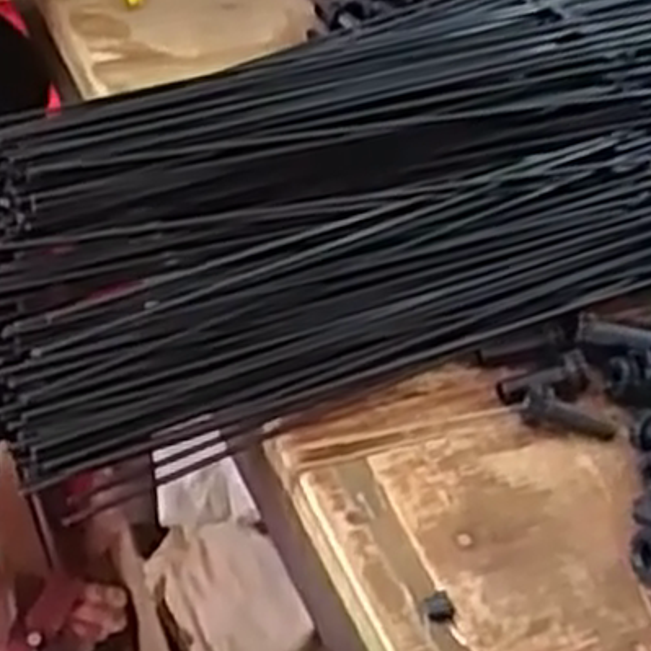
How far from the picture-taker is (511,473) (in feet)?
1.591

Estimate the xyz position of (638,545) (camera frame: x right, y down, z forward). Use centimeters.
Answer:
(11.6, 8.1, 45.2)

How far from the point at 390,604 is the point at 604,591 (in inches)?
3.10

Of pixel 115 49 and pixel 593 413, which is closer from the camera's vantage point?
pixel 593 413

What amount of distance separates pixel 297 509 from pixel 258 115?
7.70 inches

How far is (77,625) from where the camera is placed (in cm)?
102.2

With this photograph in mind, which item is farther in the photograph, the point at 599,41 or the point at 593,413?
the point at 599,41

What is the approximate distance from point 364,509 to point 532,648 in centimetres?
8.0

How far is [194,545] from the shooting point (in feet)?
3.311

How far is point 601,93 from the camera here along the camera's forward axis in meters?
0.622

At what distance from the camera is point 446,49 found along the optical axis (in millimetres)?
627

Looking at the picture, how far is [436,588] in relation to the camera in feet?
1.428

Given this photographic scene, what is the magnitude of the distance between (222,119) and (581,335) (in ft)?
0.615

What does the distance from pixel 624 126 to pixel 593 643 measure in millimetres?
286

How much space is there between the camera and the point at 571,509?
0.472 m

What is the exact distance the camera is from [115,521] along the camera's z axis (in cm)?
106.4

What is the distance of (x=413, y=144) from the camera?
588 millimetres

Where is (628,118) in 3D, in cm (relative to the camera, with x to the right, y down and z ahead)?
(15.4, -10.5, 61.7)

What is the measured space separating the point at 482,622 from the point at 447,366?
0.126 m

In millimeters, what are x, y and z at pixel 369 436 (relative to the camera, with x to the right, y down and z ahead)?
(18, 44, 491)
